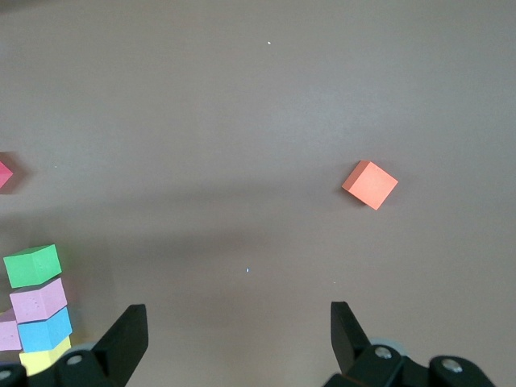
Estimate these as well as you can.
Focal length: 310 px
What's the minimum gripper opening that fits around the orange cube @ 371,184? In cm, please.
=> 7.8
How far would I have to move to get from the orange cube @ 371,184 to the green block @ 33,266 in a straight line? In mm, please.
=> 635
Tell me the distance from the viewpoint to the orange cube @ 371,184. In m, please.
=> 0.530
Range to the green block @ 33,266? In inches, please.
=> 22.8
